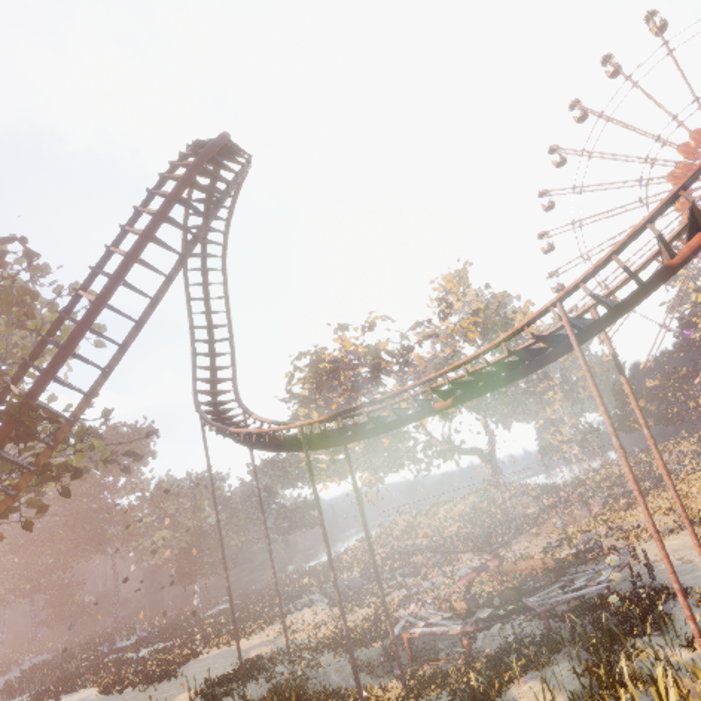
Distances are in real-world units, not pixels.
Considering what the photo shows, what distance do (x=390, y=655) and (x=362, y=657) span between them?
6.01 ft

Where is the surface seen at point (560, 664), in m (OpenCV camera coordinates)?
(6.70, 9.98, 14.34)

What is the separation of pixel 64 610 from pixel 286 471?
33.4 meters

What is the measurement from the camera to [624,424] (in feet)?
245

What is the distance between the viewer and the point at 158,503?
65.0 m

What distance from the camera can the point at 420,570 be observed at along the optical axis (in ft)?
134

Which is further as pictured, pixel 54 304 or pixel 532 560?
pixel 532 560

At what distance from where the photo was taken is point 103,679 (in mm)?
31921

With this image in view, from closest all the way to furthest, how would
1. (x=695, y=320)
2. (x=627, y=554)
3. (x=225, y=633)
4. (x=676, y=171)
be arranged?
1. (x=627, y=554)
2. (x=225, y=633)
3. (x=676, y=171)
4. (x=695, y=320)

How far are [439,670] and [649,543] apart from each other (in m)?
15.4

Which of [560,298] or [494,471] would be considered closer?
[560,298]

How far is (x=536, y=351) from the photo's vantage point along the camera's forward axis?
44.9ft

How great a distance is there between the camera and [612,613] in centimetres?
1662

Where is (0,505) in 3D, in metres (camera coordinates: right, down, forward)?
(-10.76, 4.86, 15.94)

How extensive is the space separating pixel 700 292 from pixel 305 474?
60240mm

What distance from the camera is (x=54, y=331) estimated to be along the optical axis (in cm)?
1635

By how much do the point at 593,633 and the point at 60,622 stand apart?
70.7m

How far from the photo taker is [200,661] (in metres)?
28.5

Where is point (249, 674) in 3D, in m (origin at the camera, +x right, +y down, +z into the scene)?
(-4.10, 13.61, 20.23)

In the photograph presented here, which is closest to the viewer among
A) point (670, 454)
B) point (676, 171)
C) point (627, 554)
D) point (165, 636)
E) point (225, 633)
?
point (627, 554)

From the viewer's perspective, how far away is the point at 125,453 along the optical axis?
23.9m

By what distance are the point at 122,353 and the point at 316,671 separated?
49.5 ft
